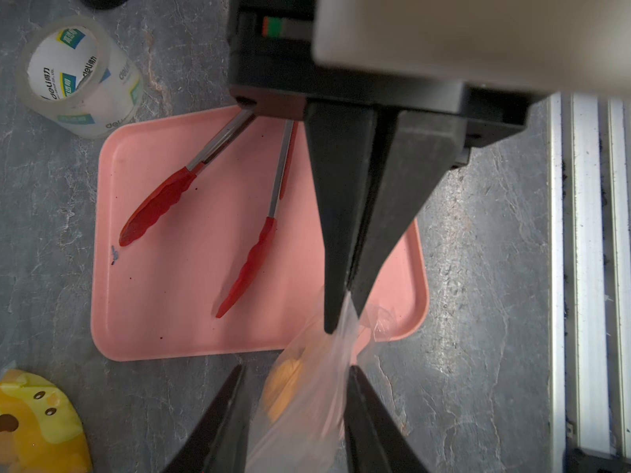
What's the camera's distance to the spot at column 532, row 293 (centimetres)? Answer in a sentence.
The camera is 23.7 centimetres from the spot at column 532, row 293.
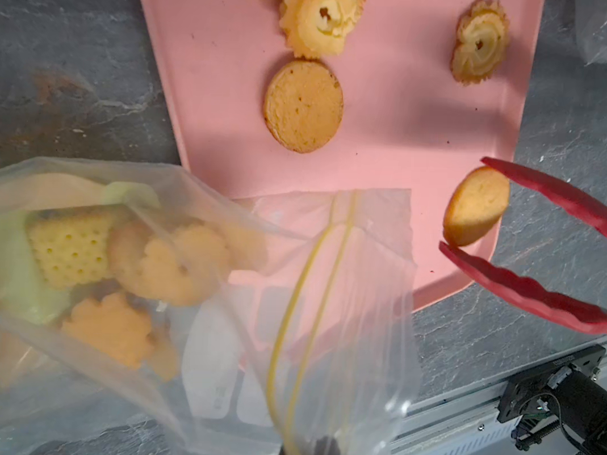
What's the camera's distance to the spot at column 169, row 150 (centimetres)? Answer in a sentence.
The camera is 18.1 centimetres from the spot at column 169, row 150.
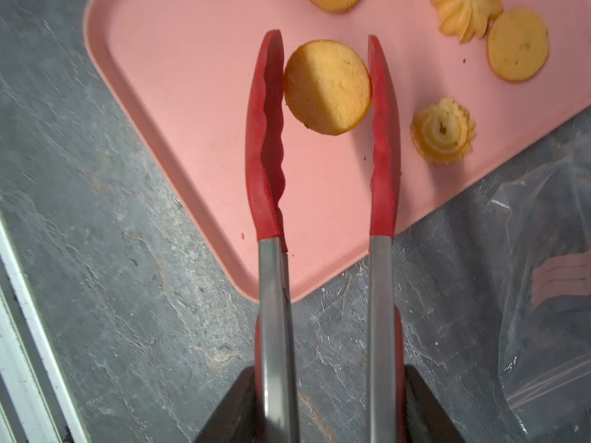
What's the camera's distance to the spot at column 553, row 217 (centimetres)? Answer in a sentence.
The camera is 16.8 centimetres from the spot at column 553, row 217.
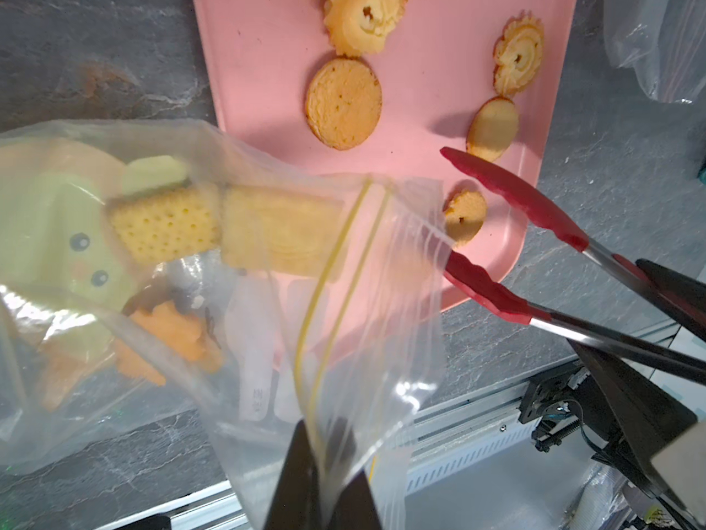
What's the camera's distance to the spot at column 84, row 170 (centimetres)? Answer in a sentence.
The camera is 14.0 centimetres from the spot at column 84, row 170.
